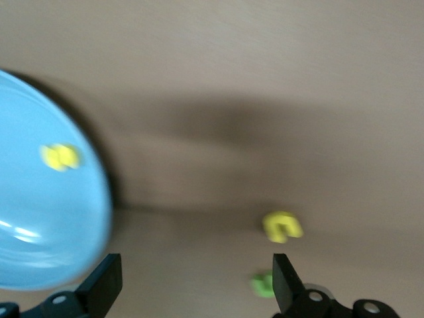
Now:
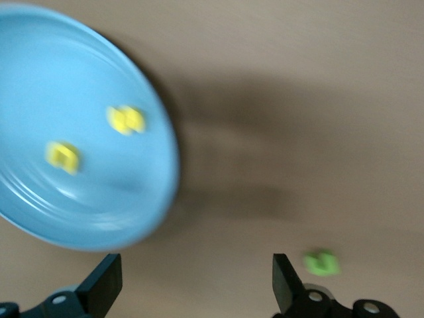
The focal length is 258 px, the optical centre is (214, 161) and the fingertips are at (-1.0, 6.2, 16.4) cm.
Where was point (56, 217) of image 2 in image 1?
[6, 260]
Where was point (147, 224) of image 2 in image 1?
[86, 258]
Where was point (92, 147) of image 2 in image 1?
[29, 185]
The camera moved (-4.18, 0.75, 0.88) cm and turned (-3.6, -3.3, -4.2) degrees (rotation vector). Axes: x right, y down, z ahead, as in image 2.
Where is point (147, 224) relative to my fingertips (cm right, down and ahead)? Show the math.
Match in image 1: (86, 258)
Lens distortion: small
Without the rotation = (86, 258) rotated by (3.6, 3.3, 4.2) degrees = (101, 229)
Disparity in x = 101 − 147 = -46 px
Pixels from centre = 101 − 214 = -113 px
Depth = (focal length × move right − pixels from centre × move ahead) / disparity = (258 × (-4.18) − (-113) × 0.88) / (-46) = (-1078.44 − (-99.44)) / (-46) = -979 / (-46) = 21.3 cm
Right of the camera = (x − centre x) × depth / focal length = (147 − 214) × 21.3 / 258 = -5.5 cm
Down from the camera = (y − centre y) × depth / focal length = (224 − 161) × 21.3 / 258 = 5.2 cm
Offset = (right, down, depth) − fingertips = (-5.5, 5.2, 21.3) − (-1.0, 6.2, 16.4) = (-4.5, -1.0, 4.9) cm
Between the fingers? no
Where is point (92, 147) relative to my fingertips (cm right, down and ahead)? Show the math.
Match in image 1: (29, 185)
Lens distortion: small
Without the rotation = (29, 185) rotated by (3.6, 3.3, 4.2) degrees = (50, 156)
Disparity in x = 50 − 92 = -42 px
Pixels from centre = 50 − 214 = -164 px
Depth = (focal length × move right − pixels from centre × move ahead) / disparity = (258 × (-4.18) − (-164) × 0.88) / (-42) = (-1078.44 − (-144.32)) / (-42) = -934.12 / (-42) = 22.2 cm
Right of the camera = (x − centre x) × depth / focal length = (92 − 214) × 22.2 / 258 = -10.5 cm
Down from the camera = (y − centre y) × depth / focal length = (147 − 161) × 22.2 / 258 = -1.2 cm
Offset = (right, down, depth) − fingertips = (-10.5, -1.2, 22.2) − (-1.0, 6.2, 16.4) = (-9.5, -7.4, 5.8) cm
Between the fingers? no
